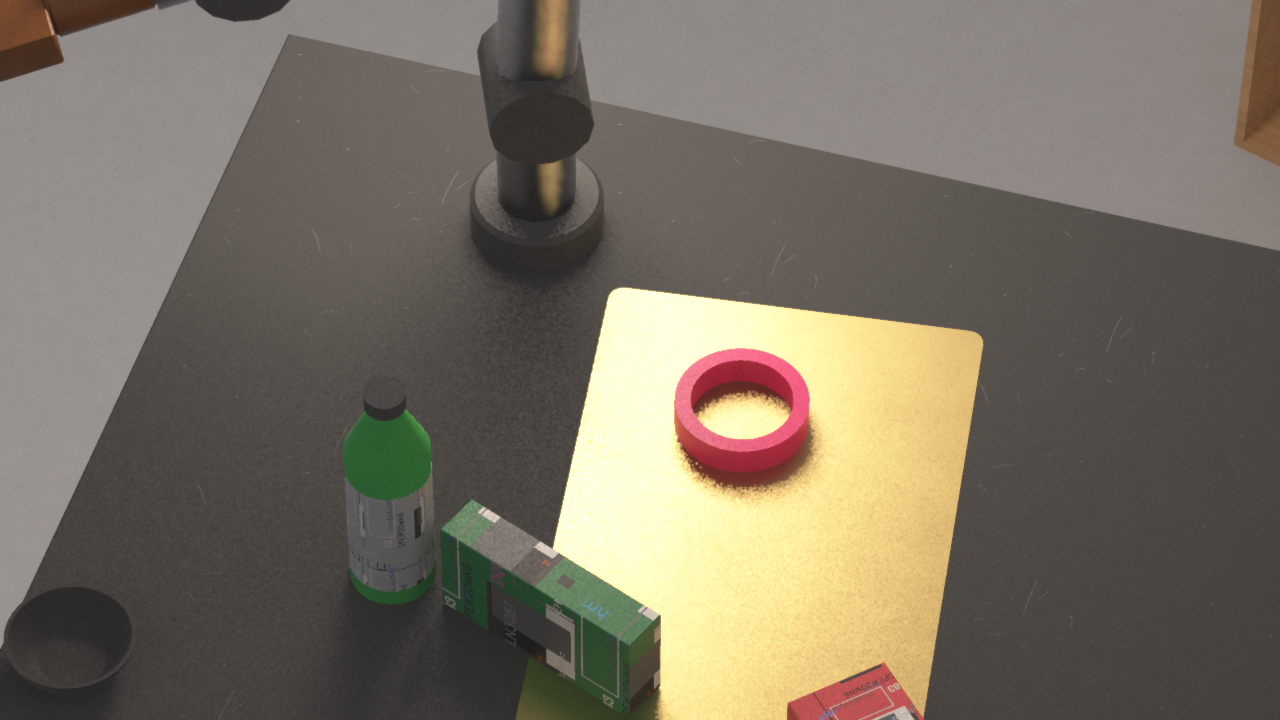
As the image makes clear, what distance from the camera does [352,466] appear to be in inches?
151.19

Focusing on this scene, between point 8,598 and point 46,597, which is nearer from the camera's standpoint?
point 46,597

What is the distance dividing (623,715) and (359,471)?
0.26m

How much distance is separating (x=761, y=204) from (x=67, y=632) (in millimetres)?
652

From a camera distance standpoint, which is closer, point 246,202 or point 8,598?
point 246,202

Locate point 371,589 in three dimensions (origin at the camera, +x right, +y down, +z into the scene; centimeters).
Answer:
(-19.2, 16.4, 393.1)

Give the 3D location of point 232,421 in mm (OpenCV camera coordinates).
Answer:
(-300, 45, 4050)

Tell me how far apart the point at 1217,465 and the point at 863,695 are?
1.162ft

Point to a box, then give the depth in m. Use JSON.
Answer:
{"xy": [551, 608], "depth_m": 3.845}

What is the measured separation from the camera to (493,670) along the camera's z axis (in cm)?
390.1

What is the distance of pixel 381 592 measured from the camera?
12.893 feet

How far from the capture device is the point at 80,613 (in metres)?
3.92

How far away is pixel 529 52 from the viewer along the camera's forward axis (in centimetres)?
399.4

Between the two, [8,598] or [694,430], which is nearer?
[694,430]

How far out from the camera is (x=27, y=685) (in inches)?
153.15

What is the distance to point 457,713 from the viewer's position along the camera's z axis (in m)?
3.88

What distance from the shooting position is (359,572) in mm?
3927

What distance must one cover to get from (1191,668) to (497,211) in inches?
25.34
